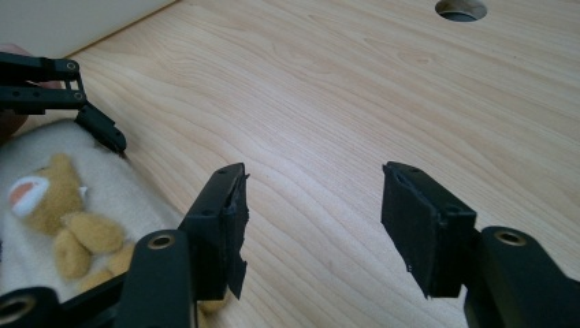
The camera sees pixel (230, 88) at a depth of 0.28 m.
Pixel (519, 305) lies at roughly 0.05 m from the camera.
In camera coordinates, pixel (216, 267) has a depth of 0.07 m.
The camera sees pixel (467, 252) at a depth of 0.07 m.
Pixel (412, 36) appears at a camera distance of 0.29 m.
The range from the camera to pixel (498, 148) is 0.21 m.
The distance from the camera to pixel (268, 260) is 0.18 m.
